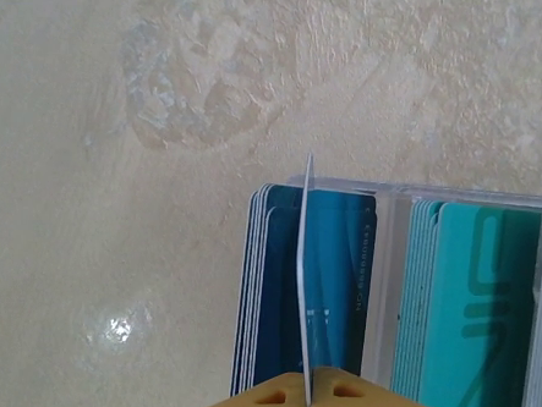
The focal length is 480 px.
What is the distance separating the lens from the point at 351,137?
18.5 centimetres

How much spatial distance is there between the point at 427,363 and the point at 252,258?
0.174 feet

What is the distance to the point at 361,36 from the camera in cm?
18.4

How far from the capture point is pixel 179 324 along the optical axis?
21.1 centimetres

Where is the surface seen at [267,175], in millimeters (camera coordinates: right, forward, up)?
(-1, 197, 11)

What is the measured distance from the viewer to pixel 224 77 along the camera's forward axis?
0.204 meters

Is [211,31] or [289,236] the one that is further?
[211,31]

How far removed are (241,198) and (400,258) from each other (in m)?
0.091

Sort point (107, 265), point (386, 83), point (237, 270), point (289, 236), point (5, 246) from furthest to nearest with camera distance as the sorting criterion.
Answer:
point (5, 246), point (107, 265), point (237, 270), point (386, 83), point (289, 236)

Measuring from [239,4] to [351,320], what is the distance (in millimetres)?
143

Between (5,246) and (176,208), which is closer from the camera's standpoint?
(176,208)

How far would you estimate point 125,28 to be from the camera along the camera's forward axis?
220 mm

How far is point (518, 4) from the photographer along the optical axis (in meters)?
0.165

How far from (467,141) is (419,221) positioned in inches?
2.69

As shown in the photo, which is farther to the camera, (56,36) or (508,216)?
(56,36)

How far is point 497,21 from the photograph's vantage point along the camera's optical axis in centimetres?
16.7

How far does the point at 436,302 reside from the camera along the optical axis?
0.117 m

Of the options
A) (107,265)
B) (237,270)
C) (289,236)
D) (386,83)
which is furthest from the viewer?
(107,265)

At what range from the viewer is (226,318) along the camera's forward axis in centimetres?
20.3

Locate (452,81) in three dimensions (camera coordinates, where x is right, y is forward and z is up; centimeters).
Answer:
(6.7, 17.2, 4.5)

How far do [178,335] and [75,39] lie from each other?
0.145 m

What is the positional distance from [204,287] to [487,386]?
12.1 centimetres

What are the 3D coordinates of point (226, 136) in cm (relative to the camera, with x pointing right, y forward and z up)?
(-1.8, 20.3, 2.8)
